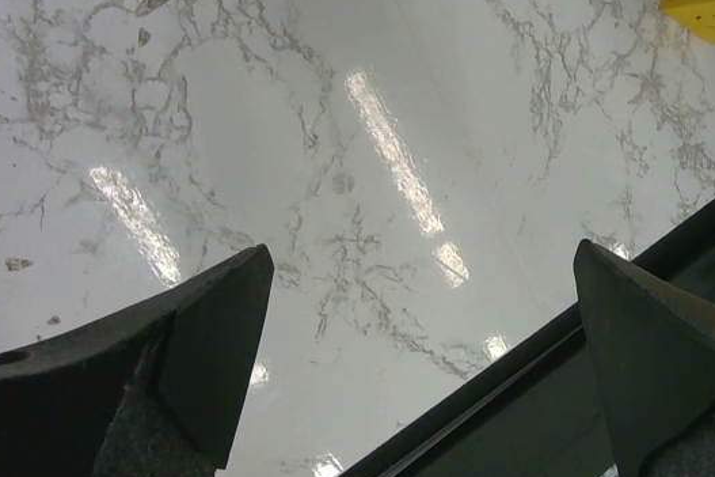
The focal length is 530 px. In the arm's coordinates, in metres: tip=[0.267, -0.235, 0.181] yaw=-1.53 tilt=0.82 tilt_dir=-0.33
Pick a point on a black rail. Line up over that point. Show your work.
Black rail: pixel (691, 223)
Going straight down, the gripper lands at: (319, 187)
Offset right in the picture ≈ 0.299 m
Offset up in the picture ≈ -0.046 m
Picture right, in the arm's axes = (cos(yaw), sin(yaw)) = (cos(-1.53), sin(-1.53)) = (0.041, -0.999)
Picture up, in the arm's axes = (-sin(yaw), cos(yaw)) = (0.999, 0.041)
Move = offset right * picture right + offset up * picture up = 0.299 * (0.041, -0.999) + (-0.046) * (0.999, 0.041) = (-0.034, -0.301) m
Goal = tip + move = (0.267, -0.235) + (-0.034, -0.301) = (0.233, -0.536) m
Distance to move = sqrt((-0.034)^2 + (-0.301)^2) = 0.303 m
Lined up before moving (within 0.02 m)? 0.303 >= 0.02, so no
